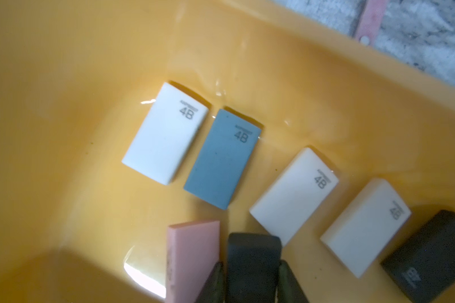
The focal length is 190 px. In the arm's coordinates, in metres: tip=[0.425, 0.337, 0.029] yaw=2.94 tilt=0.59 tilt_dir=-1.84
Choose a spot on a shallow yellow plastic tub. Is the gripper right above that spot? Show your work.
Shallow yellow plastic tub: at (74, 88)
Going straight down, the gripper lands at: (252, 274)
Gap right in the image ≈ -0.078 m
Gap up in the image ≈ 0.079 m
Image right, in the arm's axes = (cos(yaw), sin(yaw)) = (cos(2.94), sin(2.94)) = (-0.980, 0.200)
Image up, in the arm's axes = (-sin(yaw), cos(yaw)) = (-0.200, -0.980)
Move = gap right * image right + gap up * image up = -0.078 * (-0.980, 0.200) + 0.079 * (-0.200, -0.980) = (0.061, -0.093) m
New position = tip + move = (0.425, 0.337) + (0.061, -0.093) = (0.486, 0.244) m
Distance to move = sqrt(0.061^2 + (-0.093)^2) = 0.111 m
Lined up (within 0.02 m)? 0.111 >= 0.02, so no
